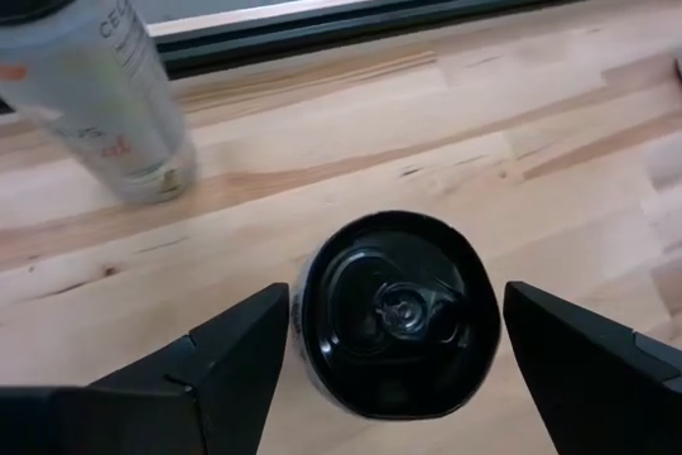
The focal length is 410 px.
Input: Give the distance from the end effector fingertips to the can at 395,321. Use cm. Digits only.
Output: 0.8
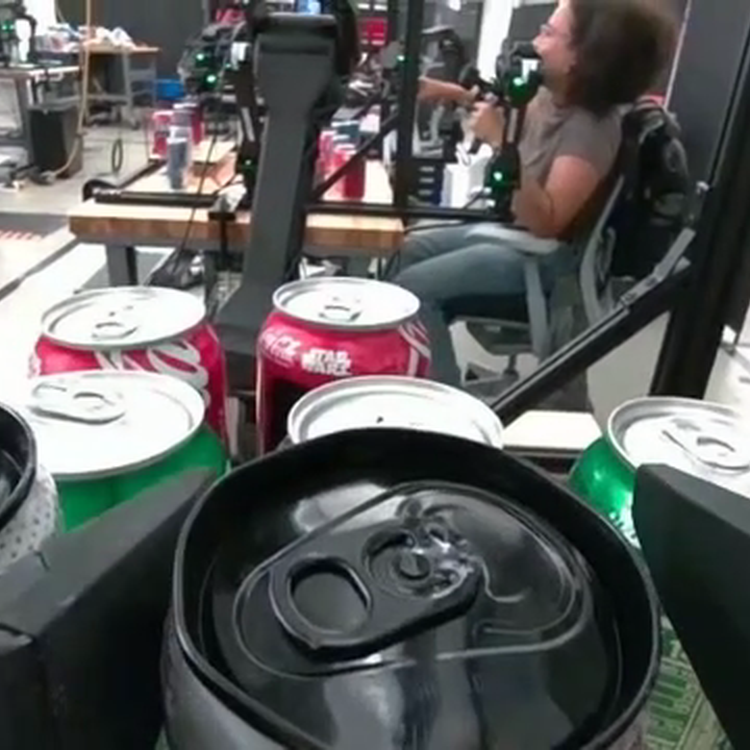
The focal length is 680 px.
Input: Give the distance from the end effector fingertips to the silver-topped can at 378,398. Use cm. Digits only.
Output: 7.4
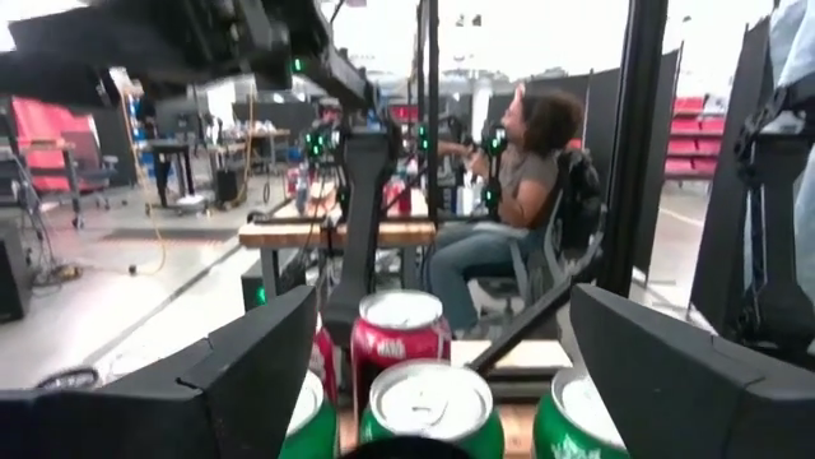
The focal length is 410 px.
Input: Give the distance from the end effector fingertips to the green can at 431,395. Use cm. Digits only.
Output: 9.1
